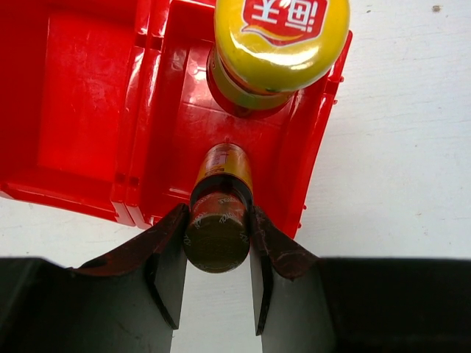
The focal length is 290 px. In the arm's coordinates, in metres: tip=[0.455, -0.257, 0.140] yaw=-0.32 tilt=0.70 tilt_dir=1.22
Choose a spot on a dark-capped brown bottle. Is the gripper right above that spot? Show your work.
Dark-capped brown bottle: pixel (218, 224)
Going straight down, the gripper lands at: (219, 211)
Error right in the picture ≈ 0.001 m
Error up in the picture ≈ 0.003 m
Picture right, in the arm's axes = (cos(yaw), sin(yaw)) = (cos(-0.32), sin(-0.32)) = (0.949, -0.315)
Picture up, in the arm's axes = (-sin(yaw), cos(yaw)) = (0.315, 0.949)
Move = error right × picture right + error up × picture up = 0.001 × (0.949, -0.315) + 0.003 × (0.315, 0.949) = (0.002, 0.003) m
Goal = tip + move = (0.455, -0.257) + (0.002, 0.003) = (0.457, -0.254) m
Distance to move = √(0.002² + 0.003²) = 0.004 m
Lined up (within 0.02 m)? 0.004 < 0.02, so yes
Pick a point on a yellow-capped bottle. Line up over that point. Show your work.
Yellow-capped bottle: pixel (281, 37)
Going straight down, the gripper lands at: (219, 211)
Error right in the picture ≈ 0.018 m
Error up in the picture ≈ 0.064 m
Picture right, in the arm's axes = (cos(yaw), sin(yaw)) = (cos(-0.32), sin(-0.32)) = (0.949, -0.315)
Picture up, in the arm's axes = (-sin(yaw), cos(yaw)) = (0.315, 0.949)
Move = error right × picture right + error up × picture up = 0.018 × (0.949, -0.315) + 0.064 × (0.315, 0.949) = (0.037, 0.055) m
Goal = tip + move = (0.455, -0.257) + (0.037, 0.055) = (0.492, -0.202) m
Distance to move = √(0.037² + 0.055²) = 0.066 m
Already lined up (within 0.02 m)? 0.066 ≥ 0.02, so no
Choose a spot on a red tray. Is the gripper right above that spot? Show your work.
Red tray: pixel (89, 110)
Going straight down, the gripper lands at: (219, 211)
Error right in the picture ≈ -0.119 m
Error up in the picture ≈ 0.057 m
Picture right, in the arm's axes = (cos(yaw), sin(yaw)) = (cos(-0.32), sin(-0.32)) = (0.949, -0.315)
Picture up, in the arm's axes = (-sin(yaw), cos(yaw)) = (0.315, 0.949)
Move = error right × picture right + error up × picture up = -0.119 × (0.949, -0.315) + 0.057 × (0.315, 0.949) = (-0.095, 0.092) m
Goal = tip + move = (0.455, -0.257) + (-0.095, 0.092) = (0.360, -0.165) m
Distance to move = √((-0.095)² + 0.092²) = 0.132 m
Lined up (within 0.02 m)? 0.132 ≥ 0.02, so no
